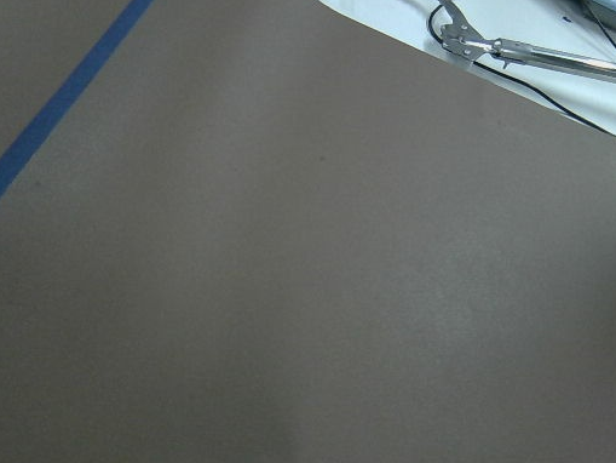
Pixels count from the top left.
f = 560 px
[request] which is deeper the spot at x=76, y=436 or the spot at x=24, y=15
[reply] The spot at x=24, y=15
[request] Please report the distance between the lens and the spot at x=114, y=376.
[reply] Approx. 207 mm
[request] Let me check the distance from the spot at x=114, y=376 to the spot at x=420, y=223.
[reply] Approx. 161 mm
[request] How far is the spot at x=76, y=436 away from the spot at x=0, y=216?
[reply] Approx. 93 mm
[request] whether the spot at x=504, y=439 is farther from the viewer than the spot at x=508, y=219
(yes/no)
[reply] No
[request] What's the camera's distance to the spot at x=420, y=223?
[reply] Approx. 285 mm
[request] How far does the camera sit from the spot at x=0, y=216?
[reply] Approx. 225 mm
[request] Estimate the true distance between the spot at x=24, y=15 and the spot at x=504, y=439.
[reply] Approx. 299 mm
